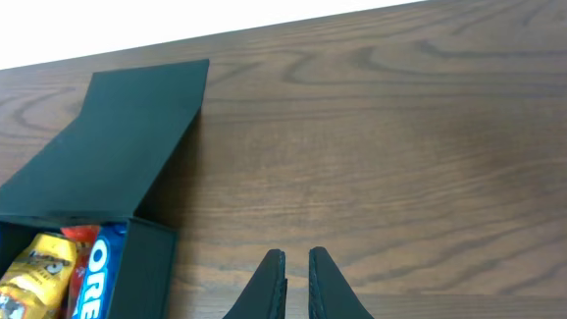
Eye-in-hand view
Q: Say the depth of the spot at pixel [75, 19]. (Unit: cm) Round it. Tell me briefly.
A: The z-distance from the camera to the spot at pixel [75, 19] is 48 centimeters.
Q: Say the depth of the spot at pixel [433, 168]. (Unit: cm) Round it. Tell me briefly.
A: The z-distance from the camera to the spot at pixel [433, 168] is 32 centimeters.
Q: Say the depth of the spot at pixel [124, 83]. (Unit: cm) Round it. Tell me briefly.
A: The z-distance from the camera to the spot at pixel [124, 83] is 48 centimeters.
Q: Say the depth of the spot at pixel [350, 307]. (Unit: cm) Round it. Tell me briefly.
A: The z-distance from the camera to the spot at pixel [350, 307] is 6 centimeters.
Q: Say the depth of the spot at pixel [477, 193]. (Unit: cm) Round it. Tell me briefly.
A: The z-distance from the camera to the spot at pixel [477, 193] is 30 centimeters.
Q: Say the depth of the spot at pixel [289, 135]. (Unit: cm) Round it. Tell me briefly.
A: The z-distance from the camera to the spot at pixel [289, 135] is 38 centimeters.
